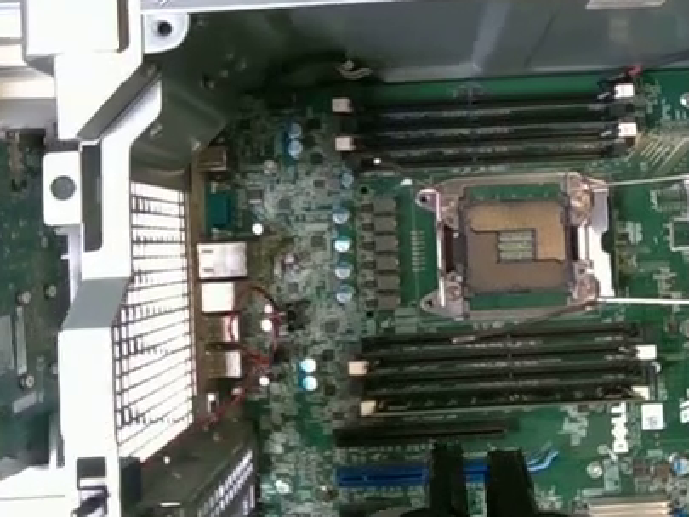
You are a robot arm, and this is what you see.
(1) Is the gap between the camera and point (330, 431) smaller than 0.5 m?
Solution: yes
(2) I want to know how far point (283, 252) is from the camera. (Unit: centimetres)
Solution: 36.5 cm
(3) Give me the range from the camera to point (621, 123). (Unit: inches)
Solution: 13.0 in
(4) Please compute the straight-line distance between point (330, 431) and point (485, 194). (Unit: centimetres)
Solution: 15.0 cm
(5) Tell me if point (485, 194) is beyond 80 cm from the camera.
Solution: no
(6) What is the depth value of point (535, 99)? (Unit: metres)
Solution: 0.346 m
